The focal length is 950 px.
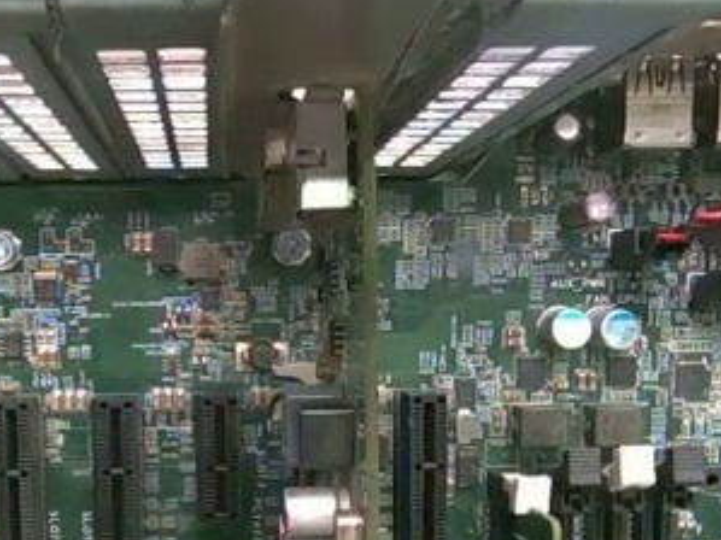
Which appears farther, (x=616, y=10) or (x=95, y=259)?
(x=95, y=259)

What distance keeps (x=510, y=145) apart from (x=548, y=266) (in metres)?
0.026

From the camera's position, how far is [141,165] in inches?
6.83

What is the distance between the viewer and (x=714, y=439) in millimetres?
206

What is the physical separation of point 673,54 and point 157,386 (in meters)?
0.115

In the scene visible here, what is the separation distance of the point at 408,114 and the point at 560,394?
0.282ft

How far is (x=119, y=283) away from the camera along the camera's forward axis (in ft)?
0.620

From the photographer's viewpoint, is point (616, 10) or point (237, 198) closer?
point (616, 10)

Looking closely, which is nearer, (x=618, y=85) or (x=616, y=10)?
(x=616, y=10)

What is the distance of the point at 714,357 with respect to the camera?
207 mm

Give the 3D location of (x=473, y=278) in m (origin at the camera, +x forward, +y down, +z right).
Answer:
(0.200, 0.002, 0.023)

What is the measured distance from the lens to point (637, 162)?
0.204m

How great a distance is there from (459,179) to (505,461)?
2.31 inches

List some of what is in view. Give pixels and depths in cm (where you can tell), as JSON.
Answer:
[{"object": "gpu", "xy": [365, 521]}, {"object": "motherboard", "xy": [116, 302], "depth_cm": 18.9}]

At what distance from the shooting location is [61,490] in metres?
0.185

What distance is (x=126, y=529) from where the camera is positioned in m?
0.183

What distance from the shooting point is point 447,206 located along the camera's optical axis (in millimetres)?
200

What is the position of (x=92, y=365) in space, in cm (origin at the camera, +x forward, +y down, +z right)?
(18.7, 1.9, -5.4)
